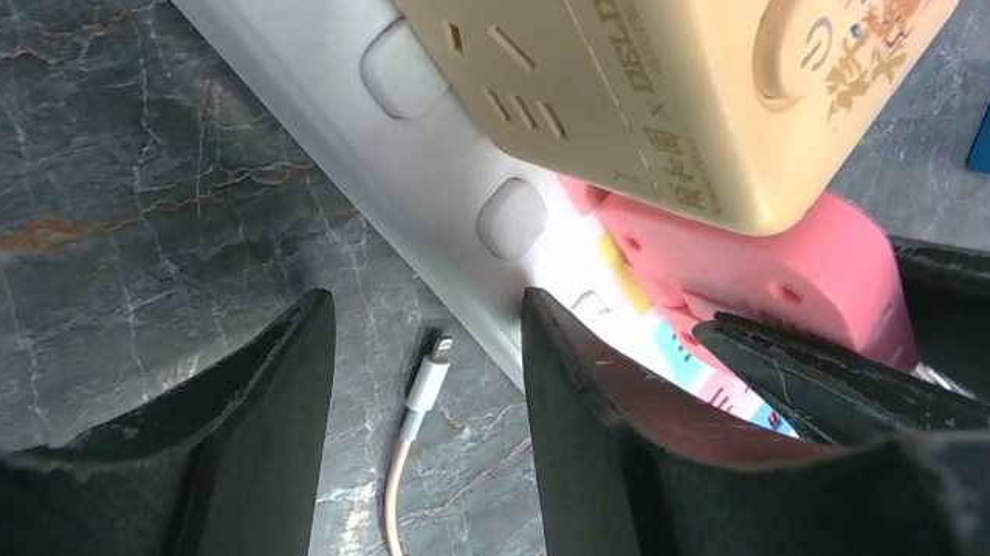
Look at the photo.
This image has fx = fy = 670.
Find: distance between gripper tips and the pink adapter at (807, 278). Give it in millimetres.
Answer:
About 76 mm.
